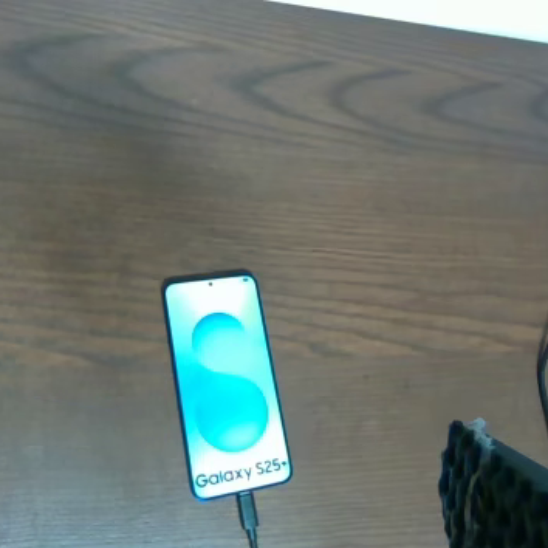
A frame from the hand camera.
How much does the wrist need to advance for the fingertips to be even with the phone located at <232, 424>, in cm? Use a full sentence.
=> The forward offset of the phone located at <232, 424> from the gripper's fingertips along the tool axis is 20.8 cm.
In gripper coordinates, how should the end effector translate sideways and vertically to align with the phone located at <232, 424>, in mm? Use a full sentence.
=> In the gripper frame, pointing the fingers straight at the phone located at <232, 424> calls for a shift of 11 mm to the right and 181 mm down.
